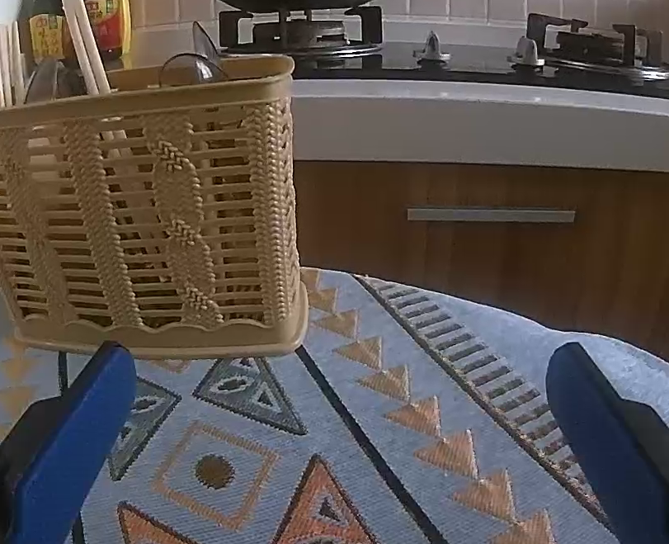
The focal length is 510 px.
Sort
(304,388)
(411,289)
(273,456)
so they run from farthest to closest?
1. (411,289)
2. (304,388)
3. (273,456)

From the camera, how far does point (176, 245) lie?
23.1cm

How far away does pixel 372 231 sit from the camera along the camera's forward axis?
1.355 feet

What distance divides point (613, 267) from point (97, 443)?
0.44m

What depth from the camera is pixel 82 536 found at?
16.7 centimetres

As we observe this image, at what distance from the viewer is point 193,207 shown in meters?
0.22

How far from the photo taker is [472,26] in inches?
32.01

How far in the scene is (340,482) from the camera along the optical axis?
0.651 feet

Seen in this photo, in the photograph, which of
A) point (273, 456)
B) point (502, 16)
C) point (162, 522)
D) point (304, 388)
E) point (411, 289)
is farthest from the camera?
point (502, 16)

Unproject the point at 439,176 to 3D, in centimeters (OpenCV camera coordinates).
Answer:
(8.1, -7.3, 38.1)

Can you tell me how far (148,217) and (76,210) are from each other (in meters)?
0.04

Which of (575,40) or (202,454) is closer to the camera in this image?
(202,454)

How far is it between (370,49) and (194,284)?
0.46 m

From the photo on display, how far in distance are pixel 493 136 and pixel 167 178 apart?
245 millimetres

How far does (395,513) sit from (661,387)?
16.1 centimetres

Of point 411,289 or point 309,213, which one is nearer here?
point 411,289

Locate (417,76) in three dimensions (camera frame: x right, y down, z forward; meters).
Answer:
(0.074, -0.173, 0.423)

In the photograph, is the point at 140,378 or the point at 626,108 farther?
the point at 626,108

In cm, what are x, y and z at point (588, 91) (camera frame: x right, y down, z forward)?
(23.5, -16.1, 40.4)

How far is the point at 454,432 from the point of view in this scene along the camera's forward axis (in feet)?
0.71

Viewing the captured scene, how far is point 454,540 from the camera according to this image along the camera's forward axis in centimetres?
17.1

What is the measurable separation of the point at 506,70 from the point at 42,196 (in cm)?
42.3

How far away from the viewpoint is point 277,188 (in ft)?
0.73
